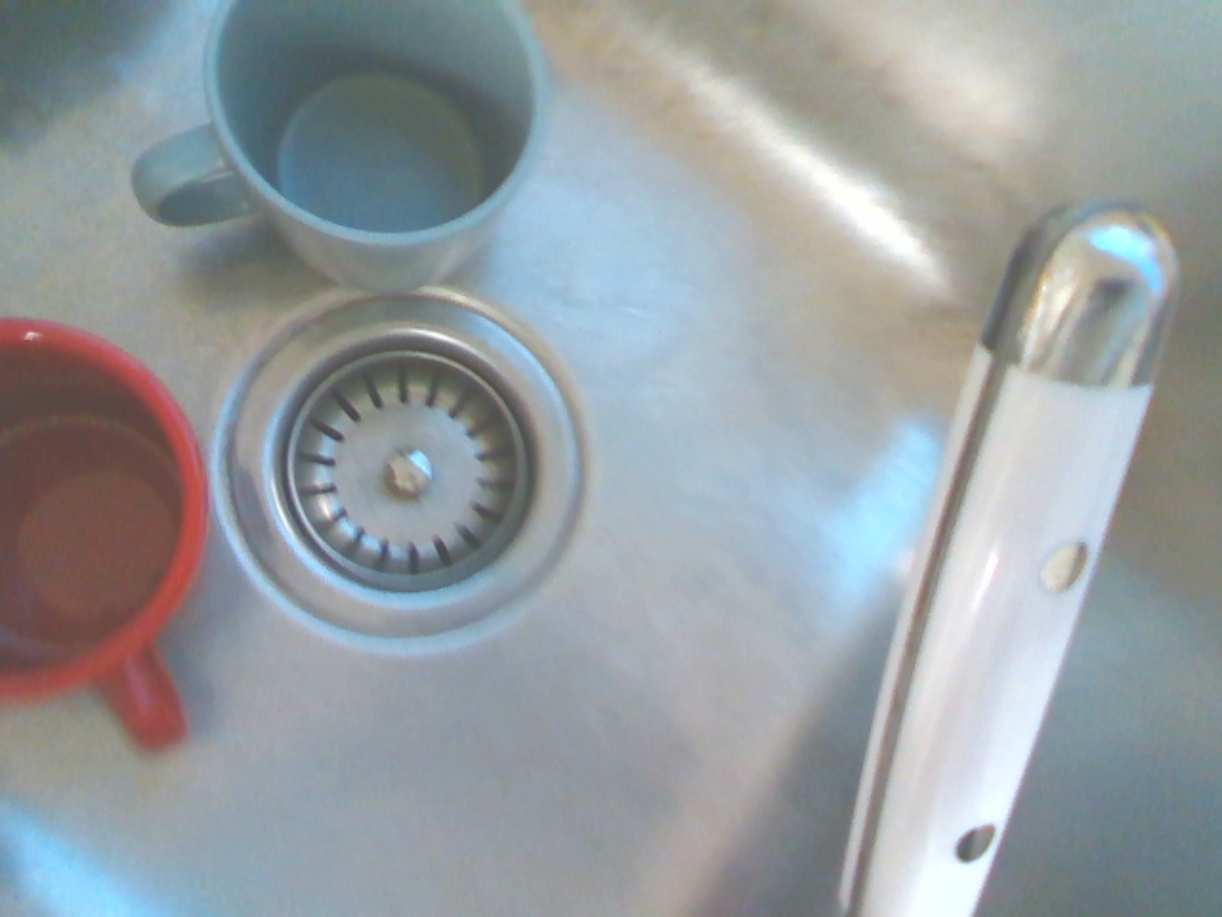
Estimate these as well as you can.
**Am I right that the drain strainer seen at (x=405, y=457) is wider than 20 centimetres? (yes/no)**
no

